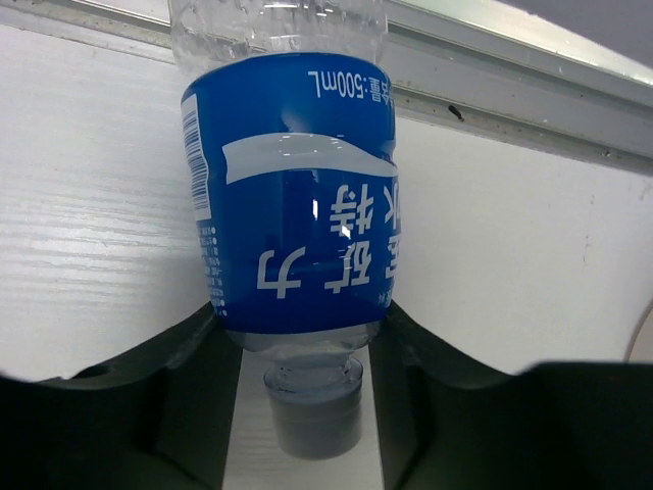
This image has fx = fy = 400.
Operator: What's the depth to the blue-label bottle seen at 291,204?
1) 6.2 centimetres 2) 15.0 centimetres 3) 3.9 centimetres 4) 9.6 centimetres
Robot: 4)
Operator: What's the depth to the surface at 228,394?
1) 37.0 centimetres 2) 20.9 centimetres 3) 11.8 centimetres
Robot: 3)
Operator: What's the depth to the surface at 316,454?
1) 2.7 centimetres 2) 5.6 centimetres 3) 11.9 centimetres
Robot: 3)
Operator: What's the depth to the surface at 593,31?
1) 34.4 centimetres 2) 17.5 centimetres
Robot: 2)
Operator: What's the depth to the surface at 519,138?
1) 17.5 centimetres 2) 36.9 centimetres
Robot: 1)
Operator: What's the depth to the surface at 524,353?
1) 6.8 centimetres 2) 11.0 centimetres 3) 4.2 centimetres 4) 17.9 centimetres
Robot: 4)
